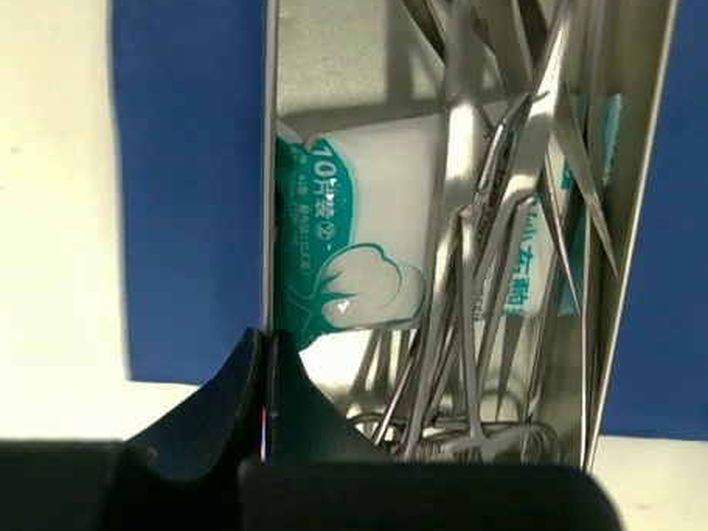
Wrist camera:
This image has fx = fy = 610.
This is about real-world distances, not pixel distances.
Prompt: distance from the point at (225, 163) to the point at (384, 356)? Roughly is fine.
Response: roughly 8 centimeters

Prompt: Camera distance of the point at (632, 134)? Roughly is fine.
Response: Roughly 17 centimeters from the viewpoint.

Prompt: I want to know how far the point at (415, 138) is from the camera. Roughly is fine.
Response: Estimated at 14 centimeters.

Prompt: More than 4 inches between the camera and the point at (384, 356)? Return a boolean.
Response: True

